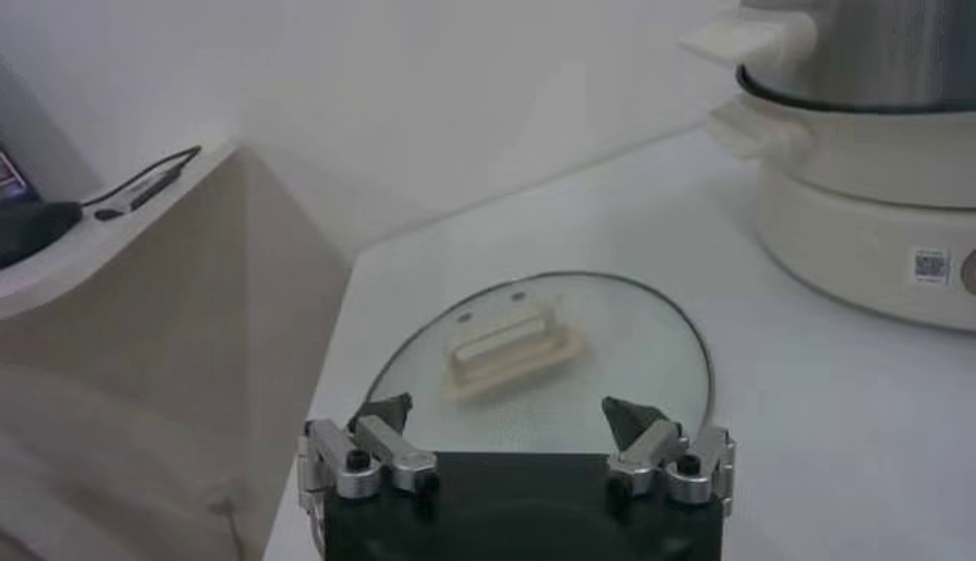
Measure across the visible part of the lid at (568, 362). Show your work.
Actual size ≈ 27.7 cm
Edges: (389, 362), (709, 362)
Size in the image = 709 - 389 = 320 px
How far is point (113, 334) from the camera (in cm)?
77.1
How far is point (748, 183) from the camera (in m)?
0.512
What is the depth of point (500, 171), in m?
0.679
